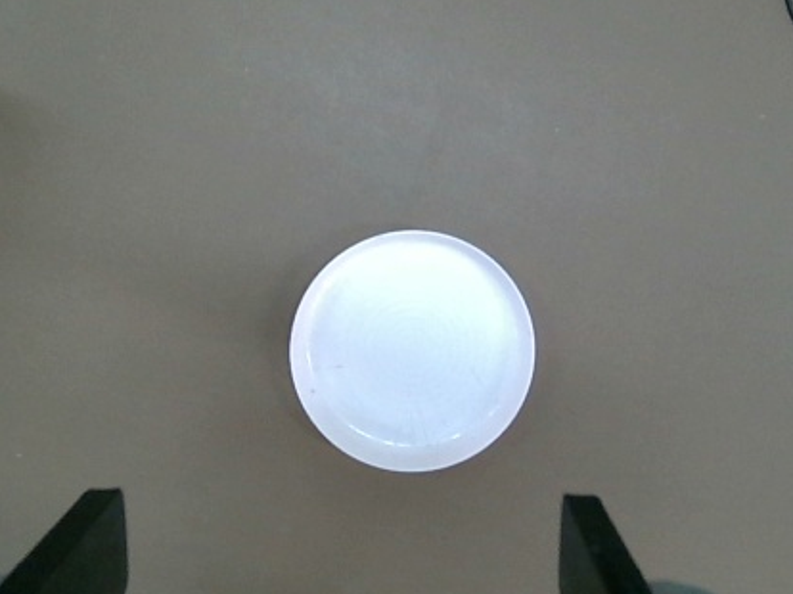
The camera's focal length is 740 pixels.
### Not the length, the width: how wide is the plate @ (414, 334) in cm? A rough figure will do. Return JSON.
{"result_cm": 18}

### Checking: how far is the plate @ (414, 334) from my camera right now in cm? A rough figure will do. Return JSON.
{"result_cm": 57}

